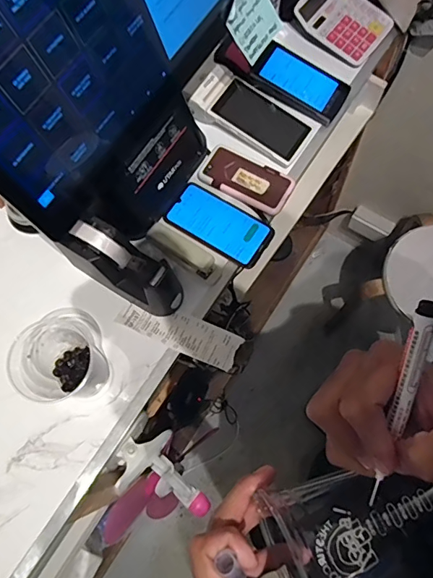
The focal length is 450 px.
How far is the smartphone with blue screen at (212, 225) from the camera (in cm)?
67.7
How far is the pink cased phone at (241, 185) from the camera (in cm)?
69.5
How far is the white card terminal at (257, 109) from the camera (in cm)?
70.5
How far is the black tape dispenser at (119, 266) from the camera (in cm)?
59.7
